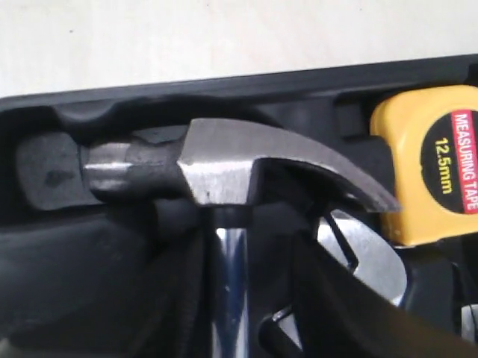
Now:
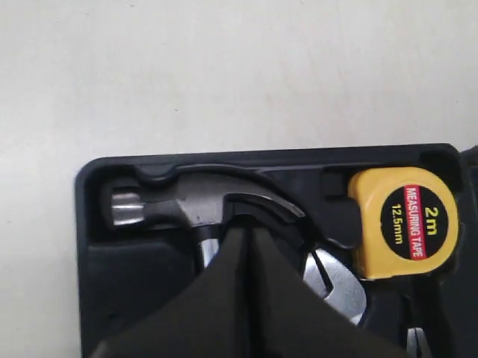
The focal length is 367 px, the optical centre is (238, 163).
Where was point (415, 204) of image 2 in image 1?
[467, 137]
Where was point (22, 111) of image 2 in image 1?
out of view
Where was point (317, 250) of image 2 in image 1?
[333, 213]
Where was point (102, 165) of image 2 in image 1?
[5, 108]
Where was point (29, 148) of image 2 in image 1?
out of view
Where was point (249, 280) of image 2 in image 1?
on the gripper
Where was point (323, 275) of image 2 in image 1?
[344, 247]
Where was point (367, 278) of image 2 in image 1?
[404, 245]
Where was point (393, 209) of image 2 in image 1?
[438, 145]
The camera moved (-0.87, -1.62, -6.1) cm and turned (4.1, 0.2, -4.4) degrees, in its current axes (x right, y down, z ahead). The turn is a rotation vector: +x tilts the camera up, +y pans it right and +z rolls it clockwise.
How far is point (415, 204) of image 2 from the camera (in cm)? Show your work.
Same point in image 1: (467, 137)
Lens distortion: small
Without the rotation = (467, 137) rotated by (-4.1, -0.2, 4.4) degrees = (465, 181)
Parallax in x = 465 - 415 = 50 px
Pixels from centre = 465 - 238 = 227 px
Depth = (focal length × move right - pixels from centre × move ahead) / parallax = (367 × (-0.87) - 227 × (-6.1)) / 50 = (-319.29 - (-1384.7)) / 50 = 1065.41 / 50 = 21.3 cm
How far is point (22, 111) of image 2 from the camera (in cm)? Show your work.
Same point in image 1: out of view, so can't triangulate
Depth ≈ 19.5 cm
